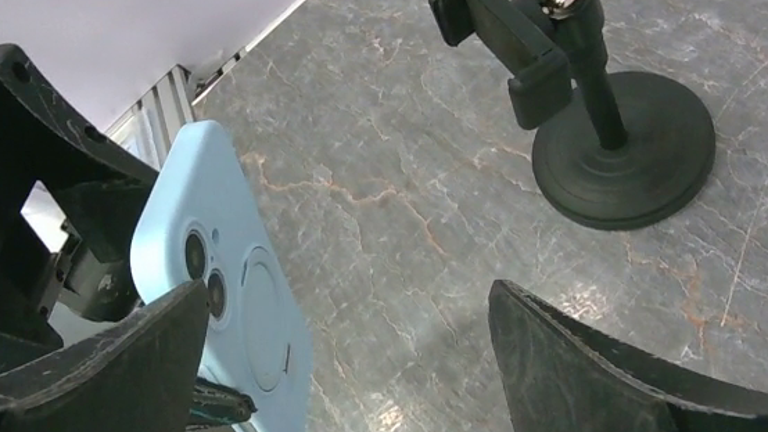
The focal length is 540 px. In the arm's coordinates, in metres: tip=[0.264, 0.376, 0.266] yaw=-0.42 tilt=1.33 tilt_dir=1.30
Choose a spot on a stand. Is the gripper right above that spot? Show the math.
Stand: at (624, 147)
Spot straight below the gripper: (548, 387)
Error right in the image: about 0.074 m
Error up in the image: about 0.143 m
Image right, in the arm's axes = (cos(yaw), sin(yaw)) = (cos(-0.42), sin(-0.42)) = (0.913, -0.408)
Image up, in the arm's axes = (-sin(yaw), cos(yaw)) = (0.408, 0.913)
Move = error right * image right + error up * image up = 0.074 * (0.913, -0.408) + 0.143 * (0.408, 0.913) = (0.126, 0.100) m
New position = tip + move = (0.264, 0.376) + (0.126, 0.100) = (0.390, 0.476) m
Length of the move = sqrt(0.126^2 + 0.100^2) = 0.161 m
Lined up (within 0.02 m)? 0.161 >= 0.02, so no
